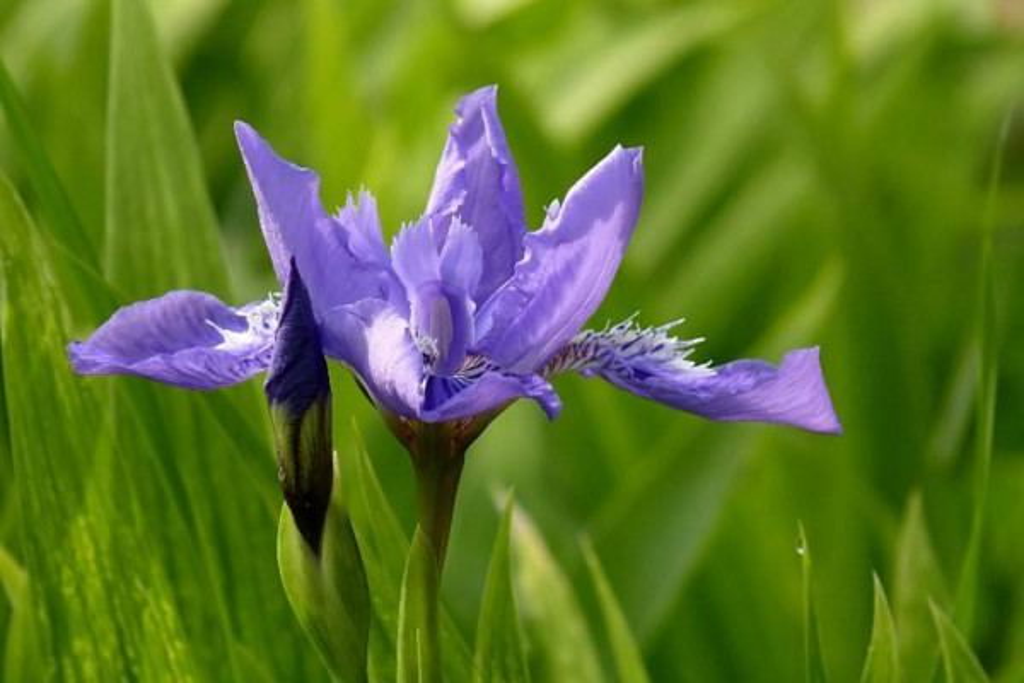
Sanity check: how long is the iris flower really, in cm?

Approximately 9.1 centimeters

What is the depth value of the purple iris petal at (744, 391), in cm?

Approximately 29.1 centimeters

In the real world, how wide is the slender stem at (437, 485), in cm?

Approximately 0.5 centimeters

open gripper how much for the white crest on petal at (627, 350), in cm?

Approximately 0.7 centimeters

